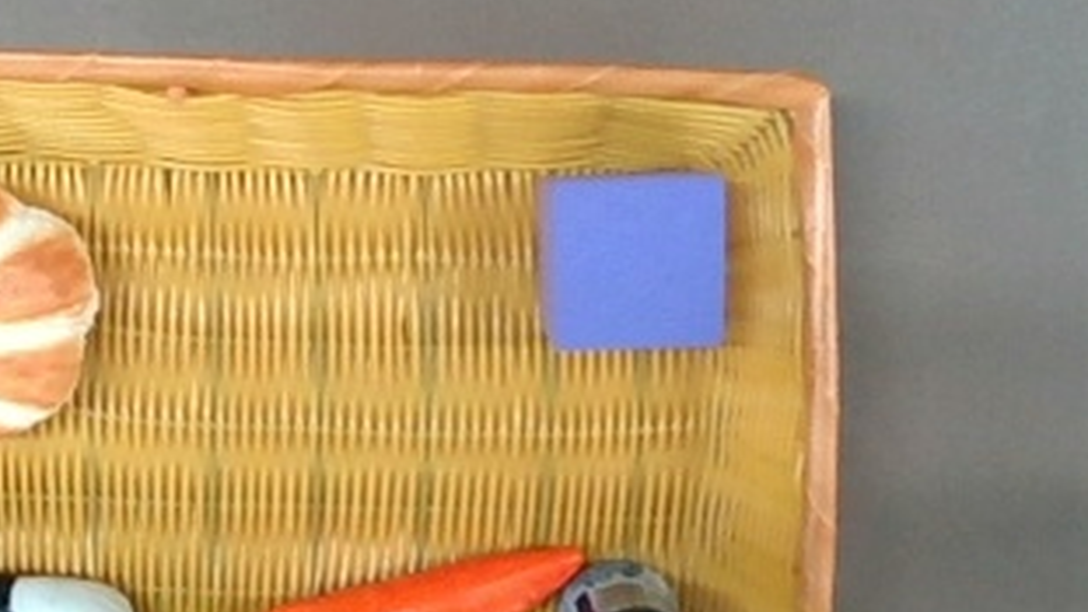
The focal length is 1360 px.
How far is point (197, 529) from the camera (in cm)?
55.4
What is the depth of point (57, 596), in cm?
53.1
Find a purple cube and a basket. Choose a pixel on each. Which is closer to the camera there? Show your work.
Purple cube: at (631, 239), depth ~ 47.7 cm
Basket: at (327, 396), depth ~ 54.8 cm
Comparison: 47.7 < 54.8
Answer: purple cube
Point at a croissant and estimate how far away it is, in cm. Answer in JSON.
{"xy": [1, 271], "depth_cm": 49.5}
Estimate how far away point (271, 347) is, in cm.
54.6
